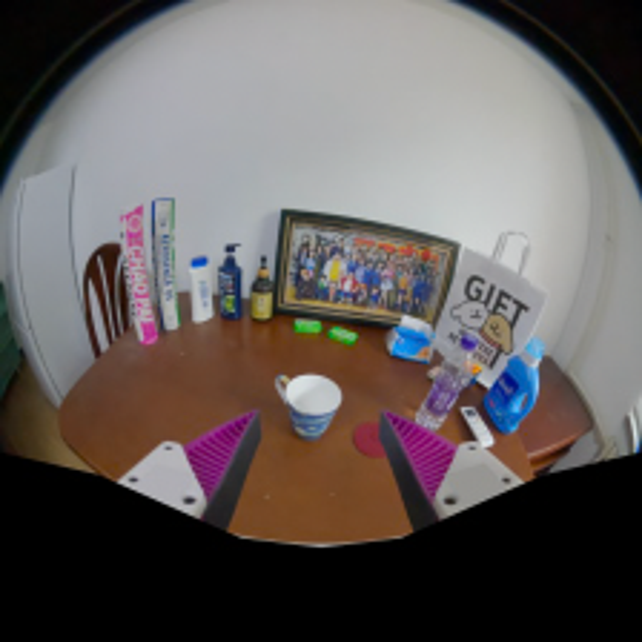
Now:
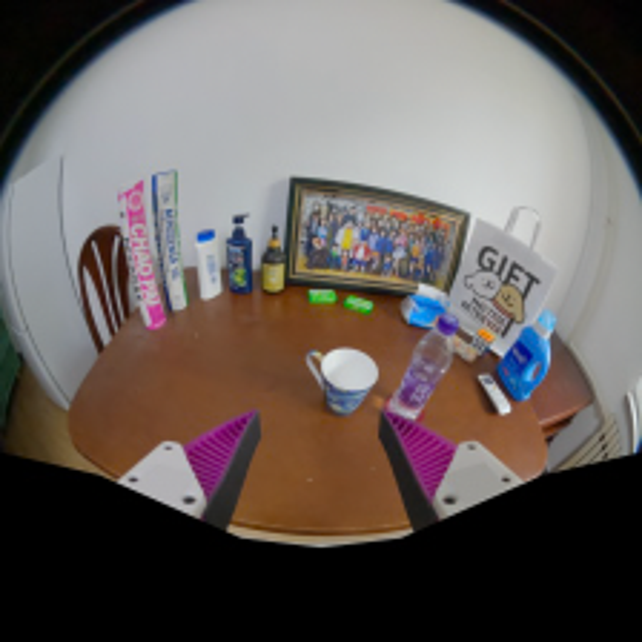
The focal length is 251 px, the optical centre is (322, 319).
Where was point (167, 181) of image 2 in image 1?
[165, 208]
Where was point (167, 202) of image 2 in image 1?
[164, 227]
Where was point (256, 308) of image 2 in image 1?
[244, 334]
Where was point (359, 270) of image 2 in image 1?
[346, 302]
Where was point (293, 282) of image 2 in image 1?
[281, 311]
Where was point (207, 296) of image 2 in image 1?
[199, 319]
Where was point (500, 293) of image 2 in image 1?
[488, 323]
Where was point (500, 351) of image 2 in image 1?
[486, 382]
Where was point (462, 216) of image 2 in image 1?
[453, 247]
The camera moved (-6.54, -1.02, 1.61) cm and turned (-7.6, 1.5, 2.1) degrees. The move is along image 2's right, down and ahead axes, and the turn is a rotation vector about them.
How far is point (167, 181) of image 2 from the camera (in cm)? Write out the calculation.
Match in image 1: (165, 208)
Lens distortion: too large to triangulate
Depth by eye ~ 43.3 cm
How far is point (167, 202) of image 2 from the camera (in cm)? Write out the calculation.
Match in image 1: (164, 227)
Lens distortion: too large to triangulate
Depth by eye ~ 46.0 cm
